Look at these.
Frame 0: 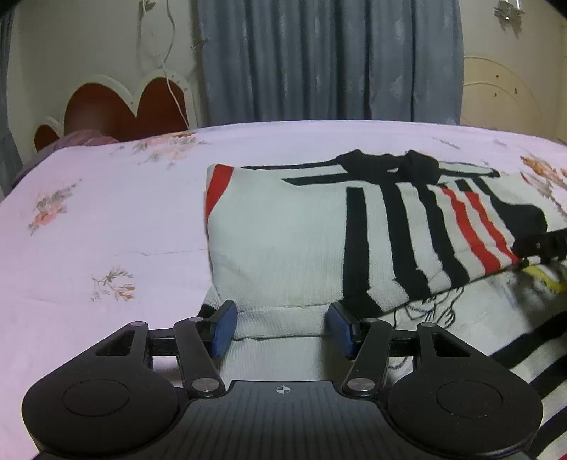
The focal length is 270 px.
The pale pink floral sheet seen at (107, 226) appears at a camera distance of 255 mm.
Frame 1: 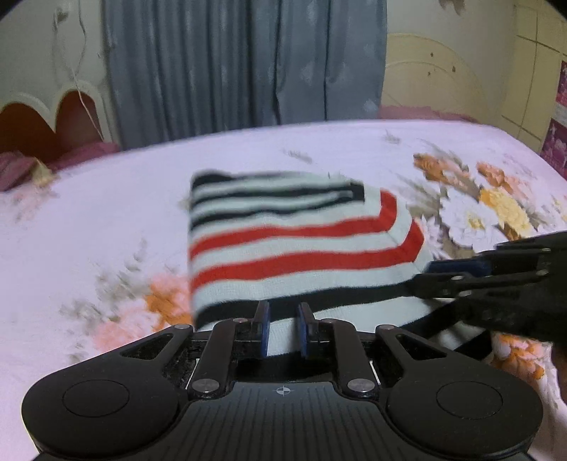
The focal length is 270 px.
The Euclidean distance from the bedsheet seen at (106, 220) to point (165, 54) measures 1259 mm.
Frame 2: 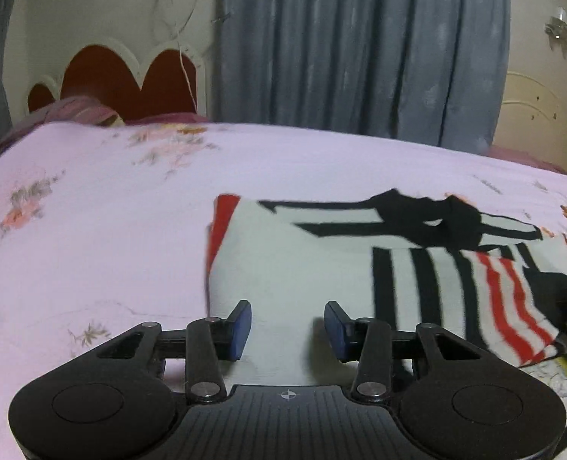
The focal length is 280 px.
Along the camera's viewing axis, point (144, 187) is 315 mm out.
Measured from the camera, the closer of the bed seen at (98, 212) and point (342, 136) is the bed seen at (98, 212).
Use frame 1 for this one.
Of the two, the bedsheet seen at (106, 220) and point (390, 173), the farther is point (390, 173).
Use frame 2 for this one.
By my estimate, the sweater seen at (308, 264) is 224 mm from the camera.
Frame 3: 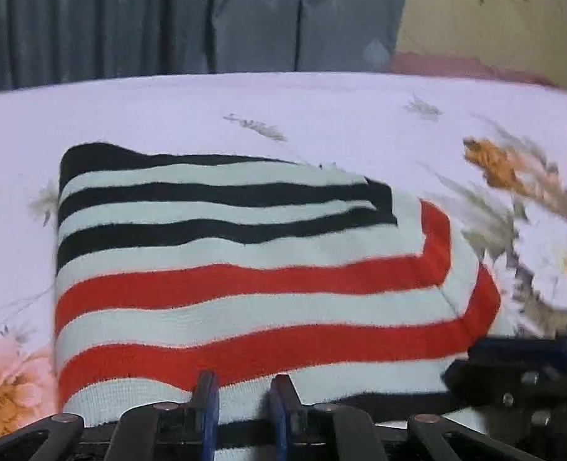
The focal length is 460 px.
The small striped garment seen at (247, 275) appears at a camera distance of 205 mm.
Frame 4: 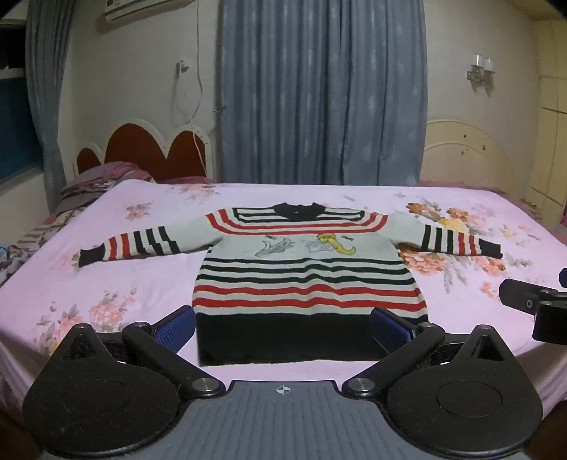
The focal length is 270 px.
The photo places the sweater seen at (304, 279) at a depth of 519 mm.
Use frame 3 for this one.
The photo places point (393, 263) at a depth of 231 mm.
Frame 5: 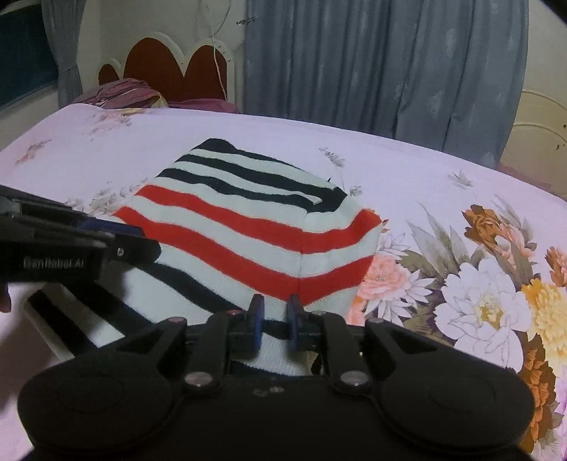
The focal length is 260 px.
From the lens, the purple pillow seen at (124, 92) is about 1189 mm away.
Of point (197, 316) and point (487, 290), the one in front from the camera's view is point (197, 316).
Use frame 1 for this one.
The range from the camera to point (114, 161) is 437 mm.
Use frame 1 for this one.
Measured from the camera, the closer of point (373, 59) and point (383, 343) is point (383, 343).
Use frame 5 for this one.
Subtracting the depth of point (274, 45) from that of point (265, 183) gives -955 mm.
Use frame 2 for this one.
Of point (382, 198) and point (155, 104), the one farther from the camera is point (155, 104).
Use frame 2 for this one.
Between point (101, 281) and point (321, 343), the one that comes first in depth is point (321, 343).
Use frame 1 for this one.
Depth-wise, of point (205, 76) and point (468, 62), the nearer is point (205, 76).
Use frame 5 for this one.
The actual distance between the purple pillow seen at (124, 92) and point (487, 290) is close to 1783 mm.
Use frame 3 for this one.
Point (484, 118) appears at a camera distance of 553 mm.
